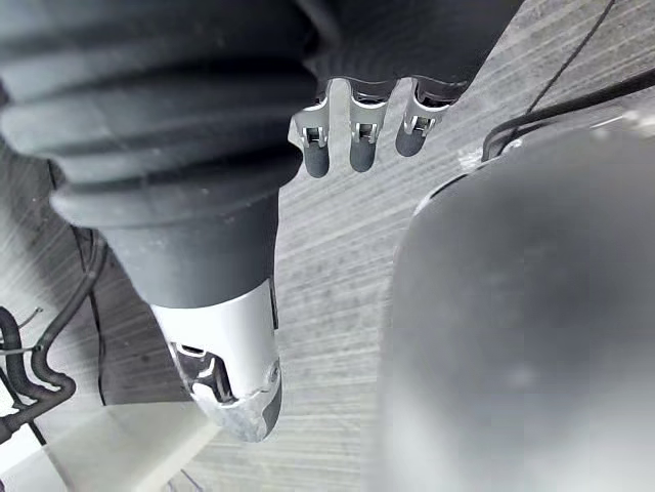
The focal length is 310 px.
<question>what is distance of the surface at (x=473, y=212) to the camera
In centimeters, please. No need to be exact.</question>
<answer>15 cm</answer>
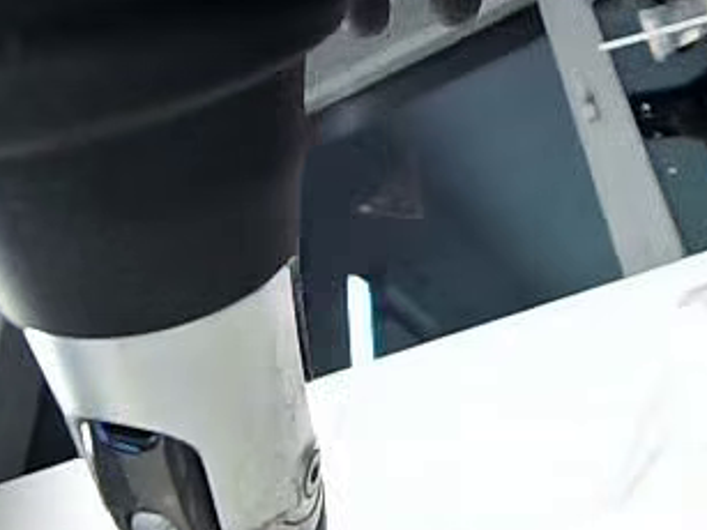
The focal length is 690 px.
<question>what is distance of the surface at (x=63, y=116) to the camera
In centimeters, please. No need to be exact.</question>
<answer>5 cm</answer>
